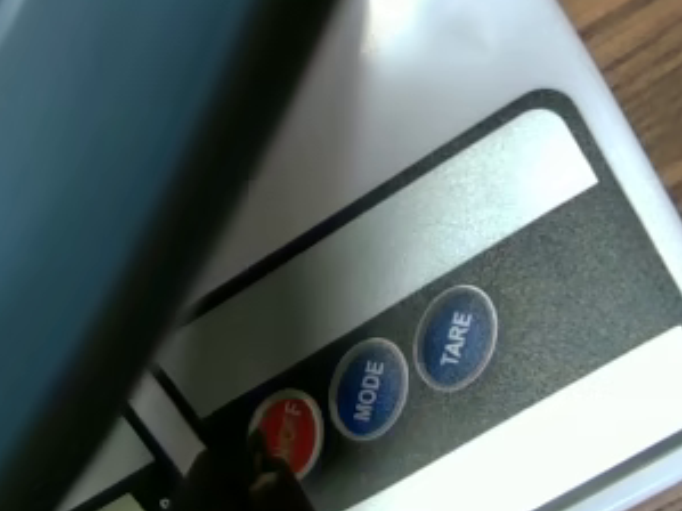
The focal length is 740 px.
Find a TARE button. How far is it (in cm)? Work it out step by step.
Pixel: (459, 325)
Edges: (456, 288), (456, 388)
Apparent size = 388 - 288 = 100 px
Real size: about 1.5 cm
Depth = focal length * real size / apparent size = 740 * 1.5 / 100 = 11.1 cm
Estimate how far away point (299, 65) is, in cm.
10.1
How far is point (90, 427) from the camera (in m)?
0.113
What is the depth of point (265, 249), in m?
0.104
